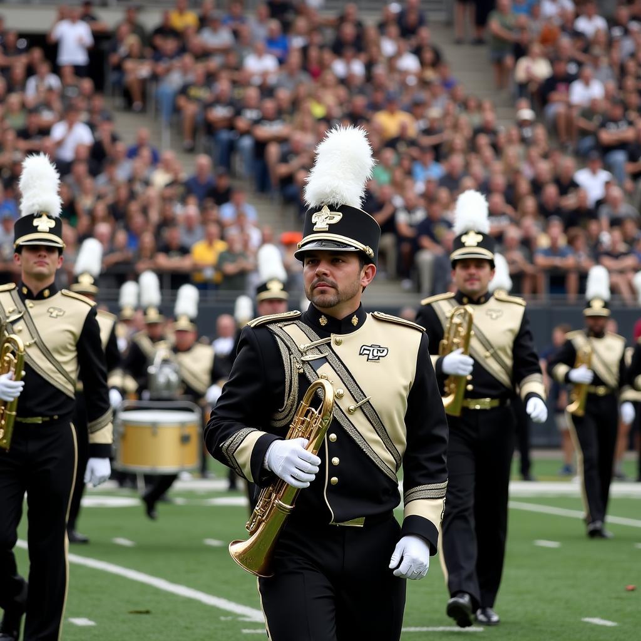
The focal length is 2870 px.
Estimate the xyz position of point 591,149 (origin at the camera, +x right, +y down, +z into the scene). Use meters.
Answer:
(4.63, -2.91, 48.97)

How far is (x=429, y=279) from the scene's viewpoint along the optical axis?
4056 centimetres

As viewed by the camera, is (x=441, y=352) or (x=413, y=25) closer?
(x=441, y=352)

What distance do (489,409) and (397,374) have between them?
675 cm

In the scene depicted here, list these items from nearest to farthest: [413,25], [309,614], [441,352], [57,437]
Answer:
[309,614], [57,437], [441,352], [413,25]

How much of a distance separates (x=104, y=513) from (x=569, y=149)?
24.1 metres

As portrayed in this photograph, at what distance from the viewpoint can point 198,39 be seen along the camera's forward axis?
4703cm

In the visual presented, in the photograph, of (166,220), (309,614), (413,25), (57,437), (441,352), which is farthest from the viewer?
(413,25)

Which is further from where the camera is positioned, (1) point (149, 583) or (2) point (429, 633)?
(1) point (149, 583)

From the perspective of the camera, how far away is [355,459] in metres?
9.30

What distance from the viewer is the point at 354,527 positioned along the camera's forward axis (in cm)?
921

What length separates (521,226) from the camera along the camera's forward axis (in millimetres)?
42812

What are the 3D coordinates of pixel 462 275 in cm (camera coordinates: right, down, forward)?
(83, -26, 1667)

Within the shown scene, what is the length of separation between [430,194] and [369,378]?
108 feet

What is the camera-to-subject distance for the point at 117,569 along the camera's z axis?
1958 centimetres

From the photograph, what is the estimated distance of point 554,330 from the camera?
40.7m

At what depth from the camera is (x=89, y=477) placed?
1470cm

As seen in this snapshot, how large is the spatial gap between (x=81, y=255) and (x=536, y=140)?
24.2 metres

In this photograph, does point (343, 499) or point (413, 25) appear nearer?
point (343, 499)

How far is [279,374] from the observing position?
939cm

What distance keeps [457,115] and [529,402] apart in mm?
32220

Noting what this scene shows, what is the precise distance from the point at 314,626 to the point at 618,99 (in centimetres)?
4141

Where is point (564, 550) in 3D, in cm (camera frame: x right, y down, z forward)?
(189, 178, 2220)
